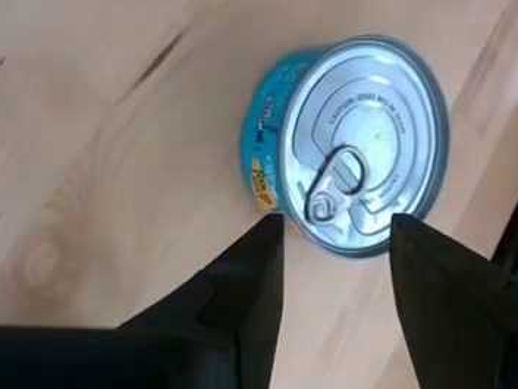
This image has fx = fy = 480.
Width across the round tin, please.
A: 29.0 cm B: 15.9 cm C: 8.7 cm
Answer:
C
